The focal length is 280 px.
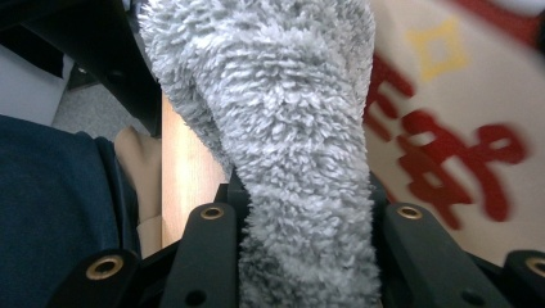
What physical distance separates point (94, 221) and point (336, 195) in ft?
0.662

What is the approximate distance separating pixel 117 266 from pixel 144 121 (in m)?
0.404

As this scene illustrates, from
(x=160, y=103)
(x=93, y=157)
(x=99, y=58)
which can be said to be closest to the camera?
(x=93, y=157)

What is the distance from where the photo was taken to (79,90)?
1.232 m

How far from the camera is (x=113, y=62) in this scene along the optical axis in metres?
0.319

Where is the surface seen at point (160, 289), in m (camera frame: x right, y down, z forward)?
(-0.026, 0.032, 0.065)

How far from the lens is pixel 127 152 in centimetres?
24.8

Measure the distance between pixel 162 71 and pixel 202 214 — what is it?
0.045 metres

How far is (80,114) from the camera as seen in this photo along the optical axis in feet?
3.883

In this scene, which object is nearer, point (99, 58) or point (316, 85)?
point (316, 85)

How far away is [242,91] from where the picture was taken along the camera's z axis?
0.074 metres

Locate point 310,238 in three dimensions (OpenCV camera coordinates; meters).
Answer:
(0.010, 0.021, 0.069)

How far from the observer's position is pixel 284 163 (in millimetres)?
71

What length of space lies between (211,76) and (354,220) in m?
0.053

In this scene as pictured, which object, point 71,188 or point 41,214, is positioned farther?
point 71,188

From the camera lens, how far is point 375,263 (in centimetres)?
7.1

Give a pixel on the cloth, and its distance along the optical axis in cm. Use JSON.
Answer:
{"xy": [289, 128], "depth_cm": 7.1}

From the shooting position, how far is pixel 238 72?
0.242 feet

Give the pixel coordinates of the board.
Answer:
(464, 159)
